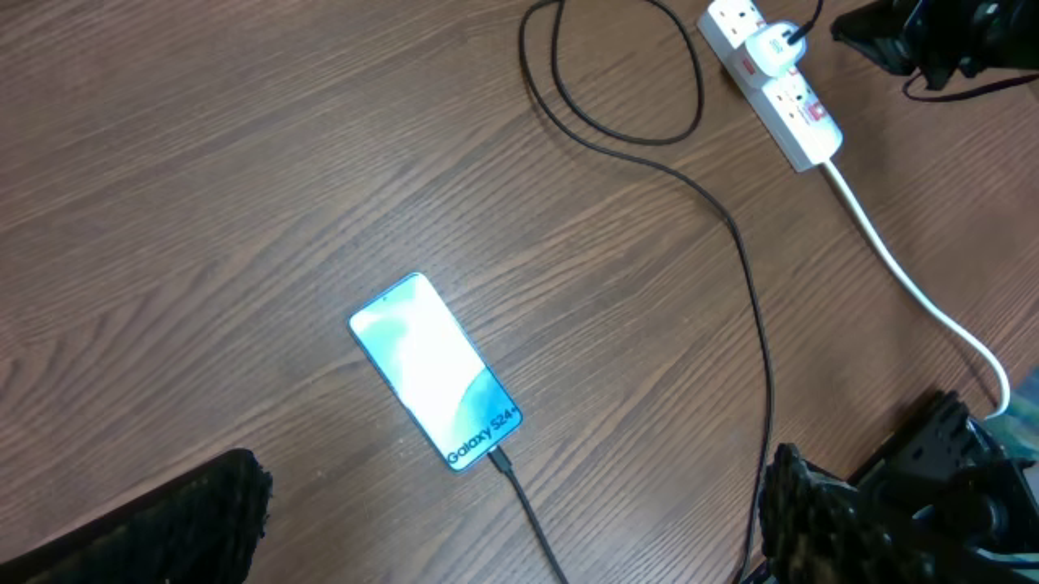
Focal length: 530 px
Pushing the phone in a straight line until it touches the socket strip: which way does the phone travel in the camera's view, left or right? Answer: right
Reading the picture like a line of English text, which of the socket strip or the phone would you reach last? Answer: the socket strip
